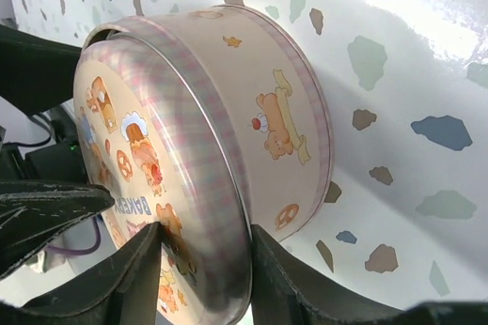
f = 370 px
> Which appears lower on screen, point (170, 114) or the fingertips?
the fingertips
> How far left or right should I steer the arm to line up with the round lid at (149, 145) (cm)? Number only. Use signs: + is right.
-1.9
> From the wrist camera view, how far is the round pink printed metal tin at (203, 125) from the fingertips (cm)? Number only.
4.9
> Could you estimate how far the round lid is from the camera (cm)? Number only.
12.6
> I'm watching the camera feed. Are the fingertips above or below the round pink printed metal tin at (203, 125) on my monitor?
below
